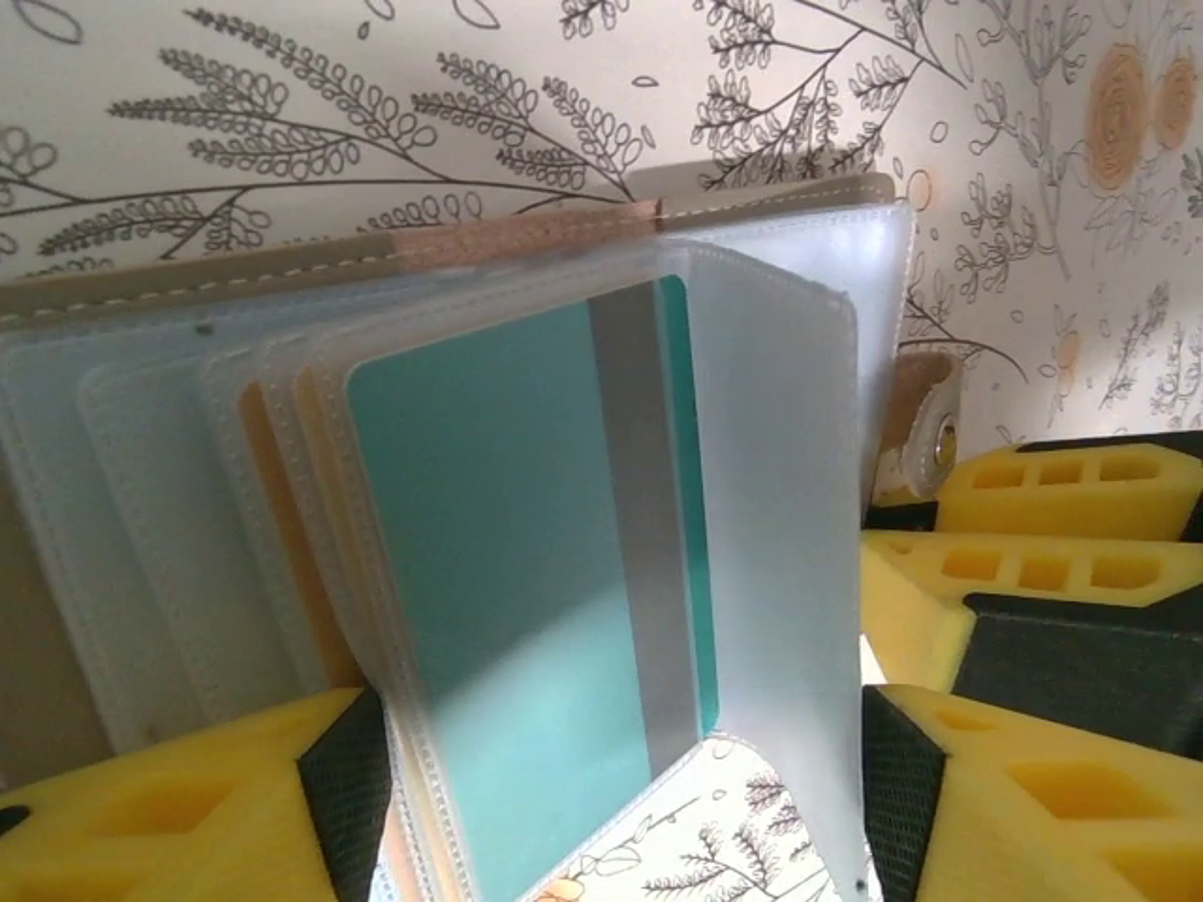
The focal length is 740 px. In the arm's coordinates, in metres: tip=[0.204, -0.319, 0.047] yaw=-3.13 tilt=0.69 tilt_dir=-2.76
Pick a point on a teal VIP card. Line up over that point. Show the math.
Teal VIP card: pixel (529, 446)
Where the gripper would land: (555, 671)
Gap right in the image ≈ -0.004 m
Gap up in the image ≈ 0.034 m
Image right, in the arm's axes = (cos(yaw), sin(yaw)) = (cos(-3.13), sin(-3.13)) = (-1.000, -0.012)
Image up, in the arm's axes = (-sin(yaw), cos(yaw)) = (0.012, -1.000)
Move = gap right × image right + gap up × image up = -0.004 × (-1.000, -0.012) + 0.034 × (0.012, -1.000) = (0.004, -0.034) m
Target = tip + move = (0.204, -0.319) + (0.004, -0.034) = (0.208, -0.353) m
Distance to move = √(0.004² + (-0.034)²) = 0.034 m
Lined up already (within 0.02 m)? 0.034 ≥ 0.02, so no
